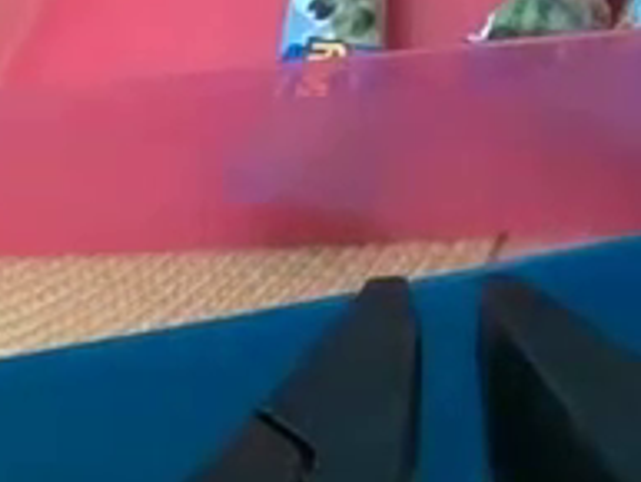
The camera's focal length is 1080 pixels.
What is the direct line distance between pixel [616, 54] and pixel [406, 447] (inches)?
4.9in

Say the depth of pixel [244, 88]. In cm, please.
20.9cm

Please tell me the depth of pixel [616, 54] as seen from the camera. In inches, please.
7.2in

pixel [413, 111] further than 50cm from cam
no

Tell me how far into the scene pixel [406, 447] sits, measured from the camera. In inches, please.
2.9in

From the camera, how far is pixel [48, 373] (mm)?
195mm

